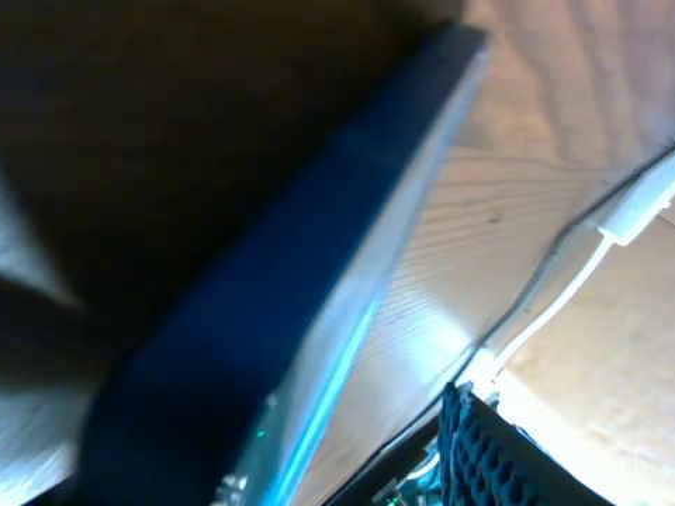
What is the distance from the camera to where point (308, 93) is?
6.0 cm

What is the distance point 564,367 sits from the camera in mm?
865

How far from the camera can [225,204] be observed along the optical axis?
62mm

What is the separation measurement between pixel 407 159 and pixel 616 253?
0.867 meters

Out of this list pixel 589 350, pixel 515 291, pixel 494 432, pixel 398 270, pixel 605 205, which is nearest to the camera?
pixel 494 432

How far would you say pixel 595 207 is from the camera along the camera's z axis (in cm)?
32.4

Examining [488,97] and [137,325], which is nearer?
[137,325]

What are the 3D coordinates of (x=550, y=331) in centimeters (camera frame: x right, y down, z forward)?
(40.6, 14.9, 87.5)

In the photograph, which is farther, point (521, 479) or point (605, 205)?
point (605, 205)

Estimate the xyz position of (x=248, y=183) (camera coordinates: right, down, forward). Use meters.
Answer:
(-0.012, -0.010, 0.063)

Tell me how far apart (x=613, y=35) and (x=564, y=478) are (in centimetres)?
11.6

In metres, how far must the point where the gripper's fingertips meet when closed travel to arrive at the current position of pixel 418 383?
0.210

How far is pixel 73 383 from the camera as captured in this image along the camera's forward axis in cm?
6.4

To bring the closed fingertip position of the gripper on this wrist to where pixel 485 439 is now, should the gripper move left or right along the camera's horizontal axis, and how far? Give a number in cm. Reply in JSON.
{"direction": "right", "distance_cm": 2.8}

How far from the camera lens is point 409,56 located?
6.9 cm

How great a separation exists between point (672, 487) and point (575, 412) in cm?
17.3

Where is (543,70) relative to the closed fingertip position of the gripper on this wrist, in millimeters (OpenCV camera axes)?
(50, -76, 11)

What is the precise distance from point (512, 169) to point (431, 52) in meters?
0.081

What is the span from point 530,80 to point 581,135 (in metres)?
0.078

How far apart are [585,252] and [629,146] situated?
22.4 centimetres

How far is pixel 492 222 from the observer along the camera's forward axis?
165 millimetres

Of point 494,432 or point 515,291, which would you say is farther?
point 515,291

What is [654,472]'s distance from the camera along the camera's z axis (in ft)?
2.572

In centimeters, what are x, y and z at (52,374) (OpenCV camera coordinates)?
(-3.8, 1.6, 6.0)

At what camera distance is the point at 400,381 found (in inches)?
9.75

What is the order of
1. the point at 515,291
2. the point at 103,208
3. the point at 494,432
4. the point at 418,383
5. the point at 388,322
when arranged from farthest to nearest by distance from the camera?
the point at 515,291 > the point at 418,383 > the point at 388,322 > the point at 494,432 > the point at 103,208

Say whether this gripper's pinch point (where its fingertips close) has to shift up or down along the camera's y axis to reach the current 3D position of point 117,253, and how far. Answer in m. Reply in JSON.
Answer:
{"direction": "up", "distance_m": 0.034}
